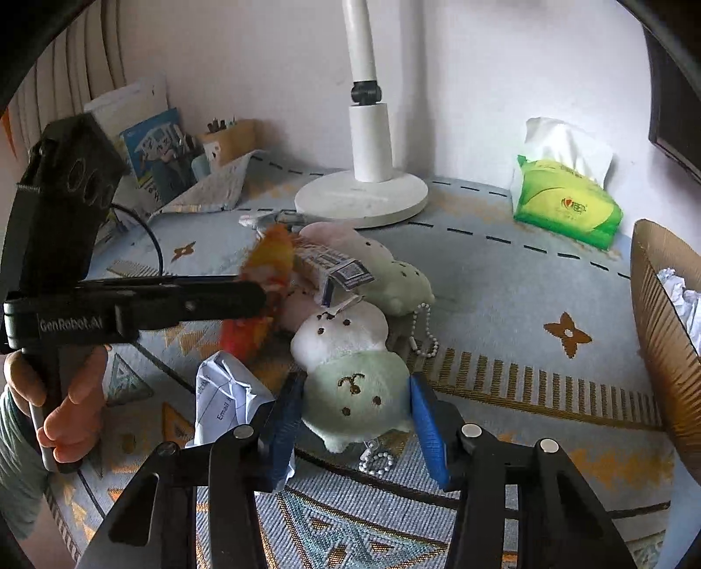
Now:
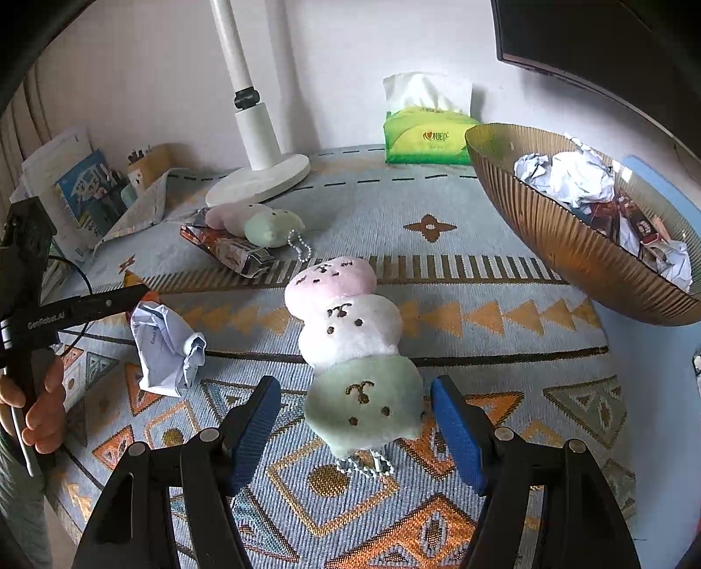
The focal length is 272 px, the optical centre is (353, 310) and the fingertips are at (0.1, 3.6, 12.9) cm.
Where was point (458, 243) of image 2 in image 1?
[594, 364]
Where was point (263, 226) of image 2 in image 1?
[387, 286]
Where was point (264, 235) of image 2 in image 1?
[390, 301]
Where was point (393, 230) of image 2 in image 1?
[532, 327]
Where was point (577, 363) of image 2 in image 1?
[631, 521]
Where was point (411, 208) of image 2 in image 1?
[548, 297]
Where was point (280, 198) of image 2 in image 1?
[393, 229]
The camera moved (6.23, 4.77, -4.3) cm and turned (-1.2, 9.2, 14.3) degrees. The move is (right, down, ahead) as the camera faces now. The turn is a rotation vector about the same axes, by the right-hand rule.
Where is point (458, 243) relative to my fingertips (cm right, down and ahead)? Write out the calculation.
Match in image 1: (594, 364)
Lens distortion: too large to triangulate
Depth ≈ 19.6 cm
Right of the camera ≈ 8.2 cm
Down from the camera ≈ -5.2 cm
Offset = (right, down, depth) − fingertips = (8.2, -5.2, 19.6) − (0.1, 3.6, 12.9) = (8.1, -8.8, 6.7) cm
Is that point where the fingertips would close? no
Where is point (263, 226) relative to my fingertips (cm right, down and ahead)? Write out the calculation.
Match in image 1: (387, 286)
Lens distortion: too large to triangulate
Depth ≈ 20.0 cm
Right of the camera ≈ -7.1 cm
Down from the camera ≈ -6.6 cm
Offset = (right, down, depth) − fingertips = (-7.1, -6.6, 20.0) − (0.1, 3.6, 12.9) = (-7.2, -10.2, 7.1) cm
Is that point where the fingertips would close? no
